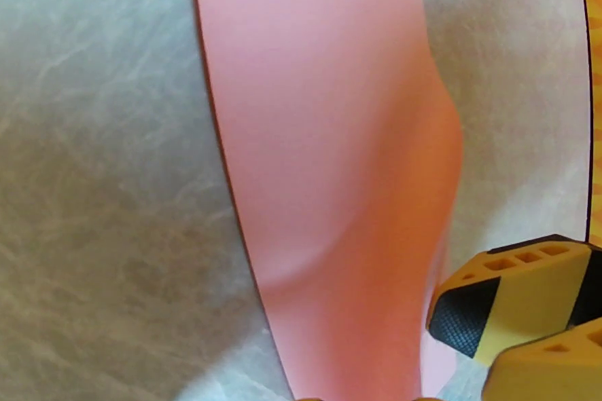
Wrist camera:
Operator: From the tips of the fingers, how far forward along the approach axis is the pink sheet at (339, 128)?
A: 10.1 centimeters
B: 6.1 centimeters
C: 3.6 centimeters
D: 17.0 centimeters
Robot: B
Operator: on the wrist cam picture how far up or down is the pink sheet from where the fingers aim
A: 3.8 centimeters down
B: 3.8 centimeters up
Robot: B
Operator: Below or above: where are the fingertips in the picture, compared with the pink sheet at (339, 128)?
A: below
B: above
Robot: A
